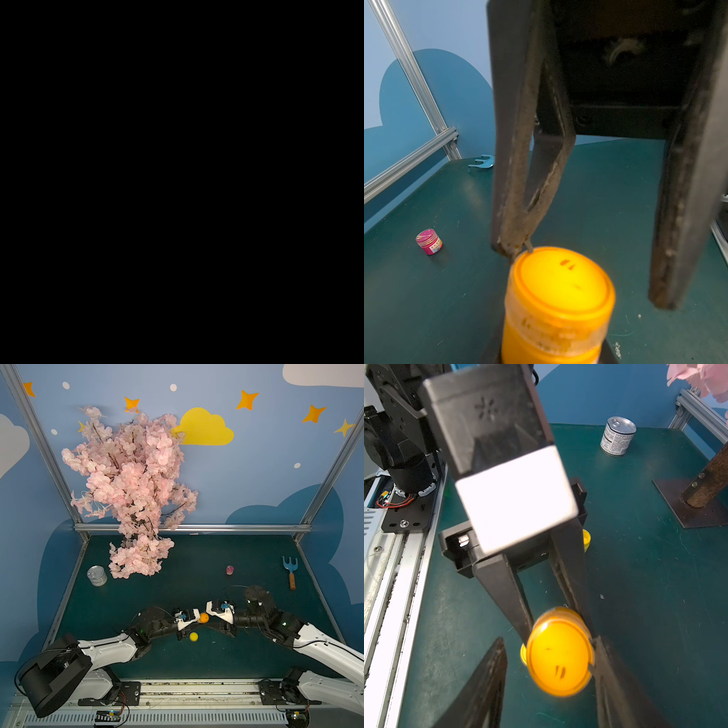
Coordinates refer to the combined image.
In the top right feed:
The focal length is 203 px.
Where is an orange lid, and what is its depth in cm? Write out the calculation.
Position in the image: (562, 280)
Endpoints: (511, 278), (614, 293)
Size in the image = √((614 - 511)² + (293 - 278)²) = 104 px
Actual size ≈ 3.3 cm
Distance = focal length × actual size / size in the image = 203 × 3.3 / 104 = 6.4 cm
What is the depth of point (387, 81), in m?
0.55
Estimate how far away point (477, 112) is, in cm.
64.4
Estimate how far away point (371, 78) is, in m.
0.52
